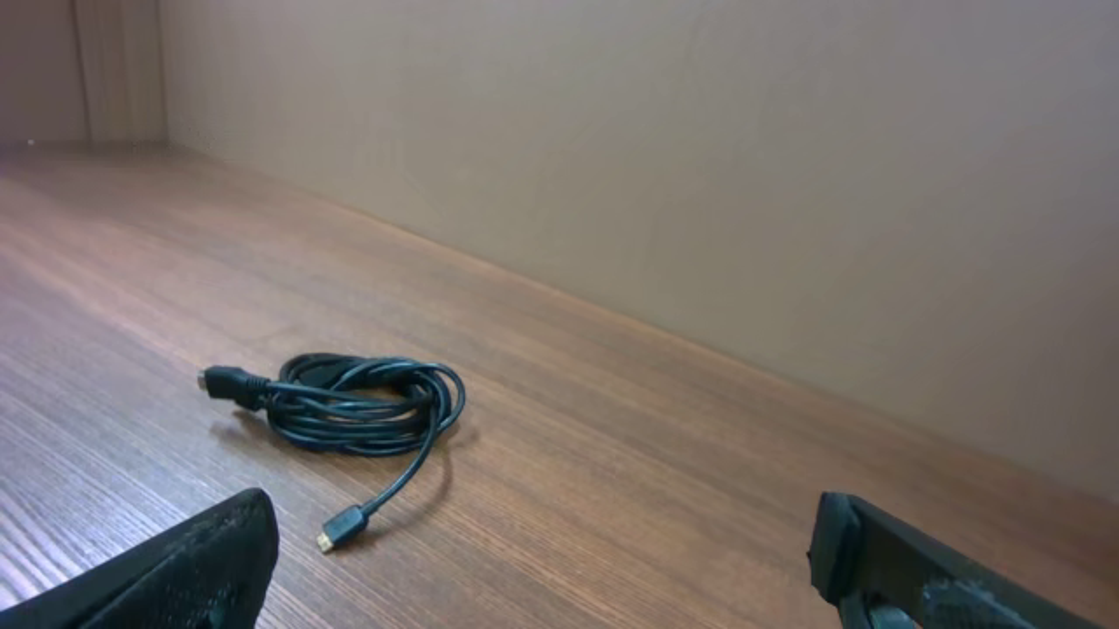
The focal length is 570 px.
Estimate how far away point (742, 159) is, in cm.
56.2
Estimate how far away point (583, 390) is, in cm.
49.8
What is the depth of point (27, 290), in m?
0.457
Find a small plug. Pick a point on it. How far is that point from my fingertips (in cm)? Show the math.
Where the fingertips would meet: at (552, 520), depth ≈ 9.5 cm
Small plug: at (347, 523), depth ≈ 30.6 cm
Ahead = object depth - fingertip depth = 30.6 - 9.5 = 21.1 cm
Right of the fingertips ≈ -11.2 cm
Down from the fingertips ≈ 7.9 cm
Straight-line distance = sqrt(ahead^2 + right^2 + down^2) = sqrt(21.1^2 + (-11.2)^2 + 7.9^2) = 25.2 cm
